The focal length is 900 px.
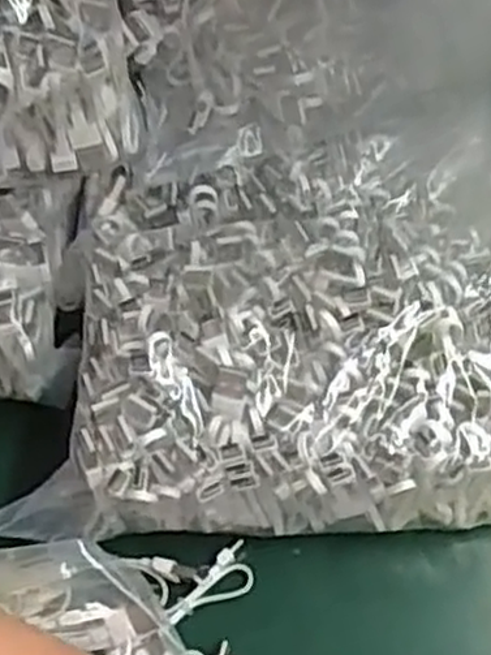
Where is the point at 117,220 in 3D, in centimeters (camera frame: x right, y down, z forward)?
(-6.1, -5.2, 44.3)

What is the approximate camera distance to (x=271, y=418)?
14.29 inches

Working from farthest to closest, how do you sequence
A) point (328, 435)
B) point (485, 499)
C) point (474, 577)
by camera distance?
1. point (474, 577)
2. point (485, 499)
3. point (328, 435)

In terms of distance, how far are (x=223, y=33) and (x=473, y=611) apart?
302 mm

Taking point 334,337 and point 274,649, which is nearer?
point 334,337

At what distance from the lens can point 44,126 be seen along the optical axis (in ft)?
1.321

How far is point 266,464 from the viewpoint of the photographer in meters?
0.361

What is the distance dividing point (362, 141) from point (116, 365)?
15.9cm

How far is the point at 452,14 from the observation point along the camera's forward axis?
16.11 inches

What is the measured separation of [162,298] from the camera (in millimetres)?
394

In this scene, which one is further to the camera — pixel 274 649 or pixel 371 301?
pixel 274 649

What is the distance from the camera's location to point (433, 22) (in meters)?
0.410

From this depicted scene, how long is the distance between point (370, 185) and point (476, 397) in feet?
0.392

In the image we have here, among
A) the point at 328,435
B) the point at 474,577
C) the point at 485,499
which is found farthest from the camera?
the point at 474,577

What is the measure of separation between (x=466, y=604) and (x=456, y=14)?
28.1 cm

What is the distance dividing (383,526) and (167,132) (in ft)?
0.700

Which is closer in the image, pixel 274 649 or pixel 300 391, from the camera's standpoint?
pixel 300 391

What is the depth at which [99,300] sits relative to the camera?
399 mm

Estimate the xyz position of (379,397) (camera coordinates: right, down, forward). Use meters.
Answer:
(0.055, 0.029, 0.365)

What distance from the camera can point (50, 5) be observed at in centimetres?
36.7

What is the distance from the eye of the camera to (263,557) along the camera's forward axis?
0.421 m

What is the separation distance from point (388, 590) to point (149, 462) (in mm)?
148

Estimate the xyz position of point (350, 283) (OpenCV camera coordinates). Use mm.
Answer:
(47, -19, 396)
